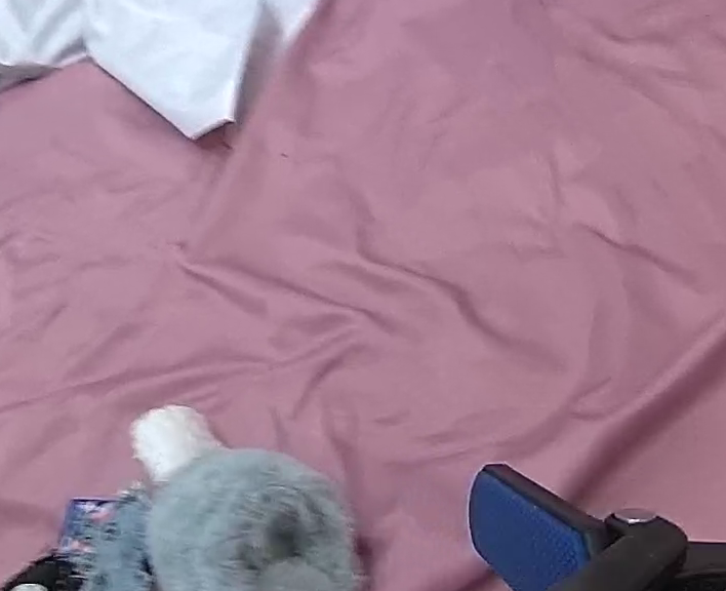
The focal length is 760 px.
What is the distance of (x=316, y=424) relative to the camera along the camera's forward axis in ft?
1.19

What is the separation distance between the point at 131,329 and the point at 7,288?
0.15 meters

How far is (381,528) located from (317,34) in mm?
370

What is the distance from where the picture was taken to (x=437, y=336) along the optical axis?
368mm

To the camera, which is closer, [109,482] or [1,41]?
[109,482]

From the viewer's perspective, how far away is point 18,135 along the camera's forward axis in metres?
0.64

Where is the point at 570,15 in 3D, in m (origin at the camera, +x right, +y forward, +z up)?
(0.139, 0.460, 0.176)

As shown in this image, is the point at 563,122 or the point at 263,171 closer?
the point at 563,122

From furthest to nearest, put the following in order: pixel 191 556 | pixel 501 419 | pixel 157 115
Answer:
pixel 157 115 > pixel 501 419 > pixel 191 556

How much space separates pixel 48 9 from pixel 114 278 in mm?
365

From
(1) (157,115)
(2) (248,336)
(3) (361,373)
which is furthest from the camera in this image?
(1) (157,115)

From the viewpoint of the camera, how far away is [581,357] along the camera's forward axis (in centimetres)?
33.2

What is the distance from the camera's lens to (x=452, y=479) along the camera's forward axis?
1.019ft

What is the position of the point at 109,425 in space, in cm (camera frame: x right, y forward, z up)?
(-14.2, 41.2, -7.4)

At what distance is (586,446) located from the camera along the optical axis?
0.941 feet

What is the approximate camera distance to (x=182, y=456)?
13.54 inches

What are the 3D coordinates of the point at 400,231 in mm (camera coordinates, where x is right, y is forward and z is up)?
(21, 415, 34)

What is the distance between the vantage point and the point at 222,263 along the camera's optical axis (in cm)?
44.8

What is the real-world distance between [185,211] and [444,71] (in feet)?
0.63

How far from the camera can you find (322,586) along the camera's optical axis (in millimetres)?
275

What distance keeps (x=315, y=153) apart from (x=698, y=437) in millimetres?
291

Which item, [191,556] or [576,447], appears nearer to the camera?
[191,556]

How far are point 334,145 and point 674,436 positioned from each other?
27.6 centimetres
